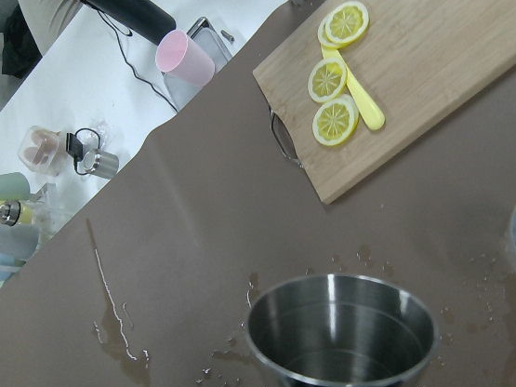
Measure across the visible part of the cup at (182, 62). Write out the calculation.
Physical span ≈ 6.9 cm
Edges: (172, 74), (199, 45)
Apparent span = √((199 − 172)² + (74 − 45)²) = 40 px
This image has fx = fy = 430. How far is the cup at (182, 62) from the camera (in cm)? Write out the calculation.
Depth = focal length × physical span ÷ apparent span = 430 × 6.9 ÷ 40 = 74.2 cm
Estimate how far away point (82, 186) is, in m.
1.02
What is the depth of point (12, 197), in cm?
94.6
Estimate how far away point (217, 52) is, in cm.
80.6
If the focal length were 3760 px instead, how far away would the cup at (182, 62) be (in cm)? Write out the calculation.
Depth = focal length × physical span ÷ apparent span = 3760 × 6.9 ÷ 40 = 648.6 cm
